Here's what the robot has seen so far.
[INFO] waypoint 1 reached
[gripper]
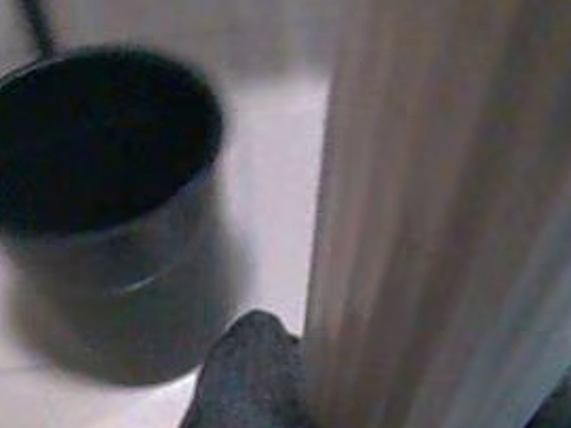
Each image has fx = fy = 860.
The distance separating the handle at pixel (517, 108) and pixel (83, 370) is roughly 33.2 in.
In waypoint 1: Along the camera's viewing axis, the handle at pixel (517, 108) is 2.3 in out.
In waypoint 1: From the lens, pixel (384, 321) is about 2.5 in away.
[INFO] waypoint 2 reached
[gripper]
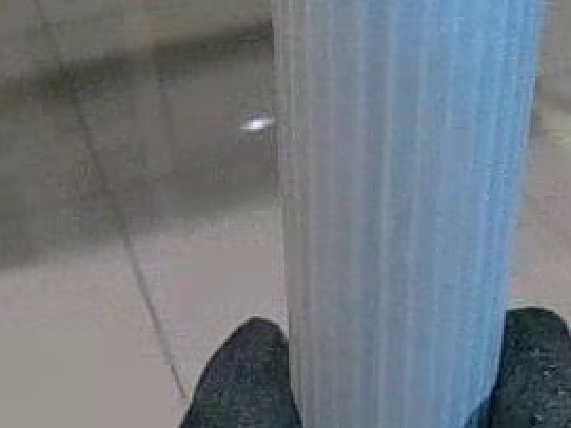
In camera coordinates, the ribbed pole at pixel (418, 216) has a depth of 2.6 in.
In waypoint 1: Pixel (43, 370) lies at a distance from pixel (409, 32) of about 33.7 in.
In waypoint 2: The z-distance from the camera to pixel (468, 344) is 2.9 in.
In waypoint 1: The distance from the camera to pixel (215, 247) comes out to 32.1 in.
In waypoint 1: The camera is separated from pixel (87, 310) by 29.8 in.
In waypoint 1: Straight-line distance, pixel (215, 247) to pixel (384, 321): 29.8 in.
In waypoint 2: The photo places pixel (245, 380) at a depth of 3.2 in.
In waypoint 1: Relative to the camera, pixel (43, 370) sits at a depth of 33.9 in.
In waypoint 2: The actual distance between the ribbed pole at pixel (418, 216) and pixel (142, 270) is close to 41.0 in.
